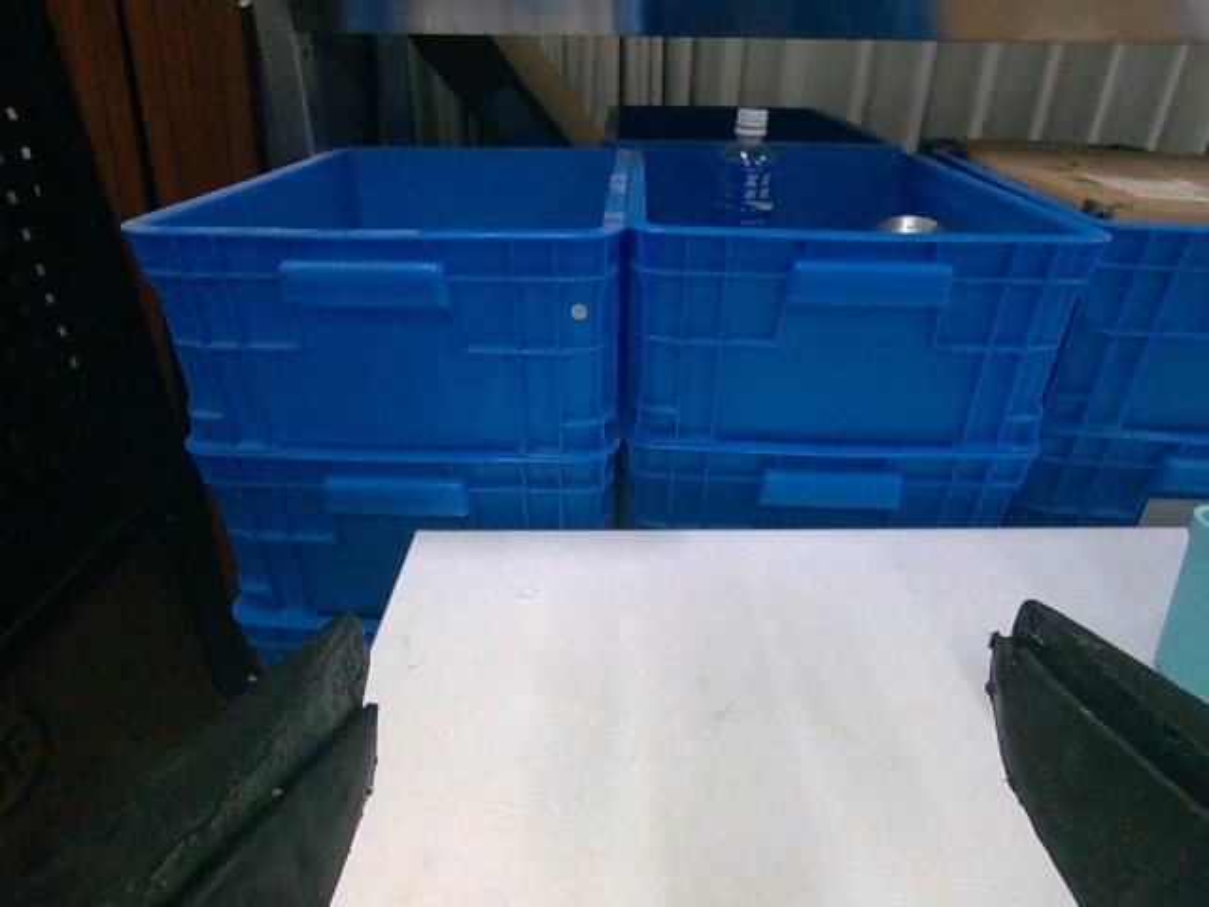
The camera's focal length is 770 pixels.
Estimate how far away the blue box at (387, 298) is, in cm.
48.8
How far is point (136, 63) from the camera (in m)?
0.771
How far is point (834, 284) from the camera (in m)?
0.485
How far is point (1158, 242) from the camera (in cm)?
51.9
